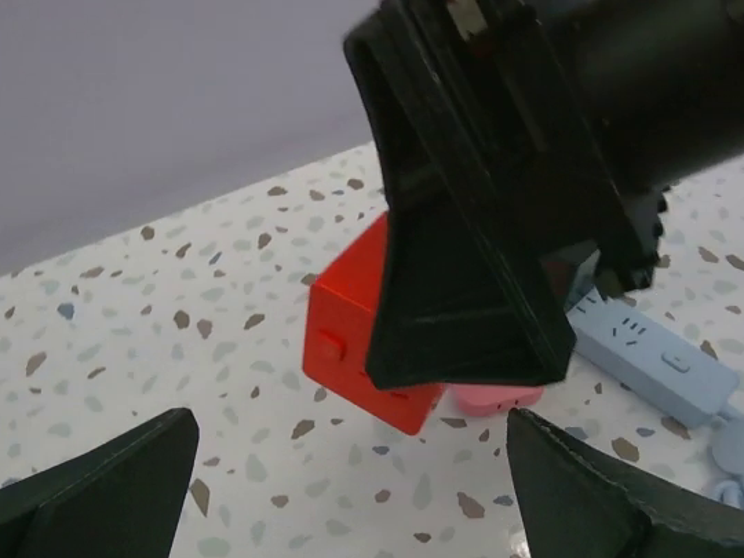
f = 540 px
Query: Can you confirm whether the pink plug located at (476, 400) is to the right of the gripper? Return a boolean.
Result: true
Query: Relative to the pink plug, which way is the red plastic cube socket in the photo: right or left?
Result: left
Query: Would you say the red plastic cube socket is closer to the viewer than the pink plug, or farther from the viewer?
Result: closer
